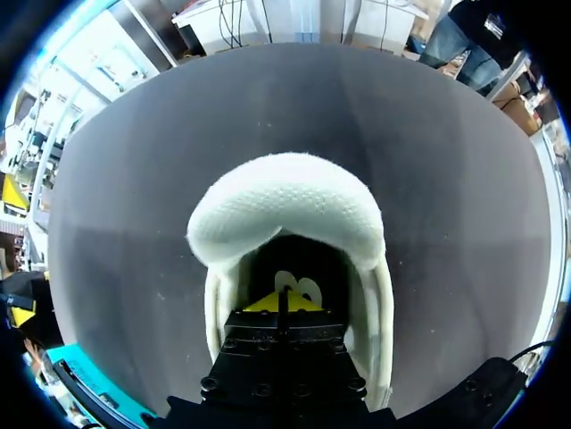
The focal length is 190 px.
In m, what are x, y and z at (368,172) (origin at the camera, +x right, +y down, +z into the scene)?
(0.076, -0.042, 0.154)

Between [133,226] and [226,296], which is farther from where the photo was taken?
[133,226]

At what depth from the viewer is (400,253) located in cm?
14.1

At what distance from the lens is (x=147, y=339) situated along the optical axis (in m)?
0.154

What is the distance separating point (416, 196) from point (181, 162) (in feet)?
0.792

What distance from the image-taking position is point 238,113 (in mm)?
178

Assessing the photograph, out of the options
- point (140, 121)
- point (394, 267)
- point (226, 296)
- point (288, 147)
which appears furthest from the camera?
point (140, 121)

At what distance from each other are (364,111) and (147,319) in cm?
34.1

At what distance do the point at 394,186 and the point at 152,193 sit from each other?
25.4cm

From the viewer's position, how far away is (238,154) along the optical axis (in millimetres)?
170

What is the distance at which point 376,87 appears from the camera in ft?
0.547

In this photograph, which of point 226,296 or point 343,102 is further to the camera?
point 343,102

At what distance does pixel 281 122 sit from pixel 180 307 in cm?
21.1

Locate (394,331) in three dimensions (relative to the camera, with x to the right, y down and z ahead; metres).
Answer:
(0.103, 0.104, 0.130)

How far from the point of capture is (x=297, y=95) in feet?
0.570

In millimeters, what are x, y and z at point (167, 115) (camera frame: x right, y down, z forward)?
(-160, -141, 194)

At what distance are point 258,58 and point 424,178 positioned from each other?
0.846 feet

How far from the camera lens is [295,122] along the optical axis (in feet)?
0.552

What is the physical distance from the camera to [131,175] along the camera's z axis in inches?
7.36

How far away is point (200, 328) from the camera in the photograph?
0.493 ft

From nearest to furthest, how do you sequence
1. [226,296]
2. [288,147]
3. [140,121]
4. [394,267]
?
[226,296] → [394,267] → [288,147] → [140,121]

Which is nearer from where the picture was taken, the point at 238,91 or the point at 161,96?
the point at 238,91
